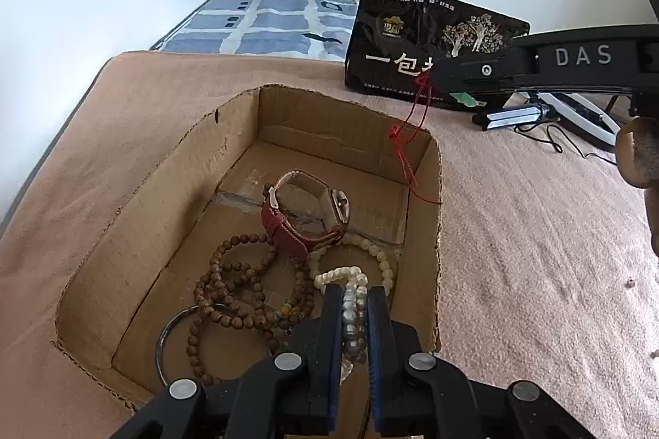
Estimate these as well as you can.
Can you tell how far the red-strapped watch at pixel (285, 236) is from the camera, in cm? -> Maybe 21.0 centimetres.
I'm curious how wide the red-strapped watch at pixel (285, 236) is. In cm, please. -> That'd be about 6.1 centimetres.
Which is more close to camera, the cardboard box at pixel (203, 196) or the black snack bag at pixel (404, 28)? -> The cardboard box is the nearer one.
